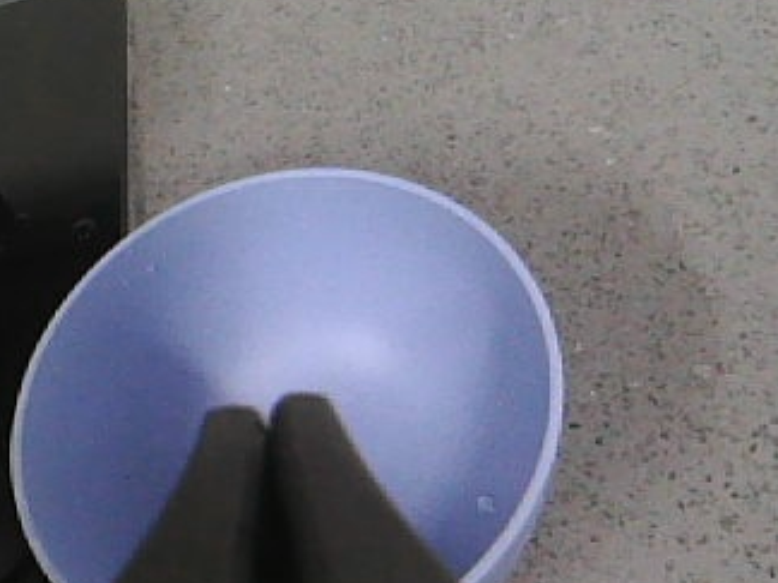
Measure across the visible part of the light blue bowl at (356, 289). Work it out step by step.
Real size ≈ 14.8 cm
Opposite edges: (20, 399), (559, 376)
Size in the image = √((559 - 20)² + (399 - 376)²) = 539 px
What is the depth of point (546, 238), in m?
0.41
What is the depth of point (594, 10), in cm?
47.5
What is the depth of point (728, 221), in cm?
39.6
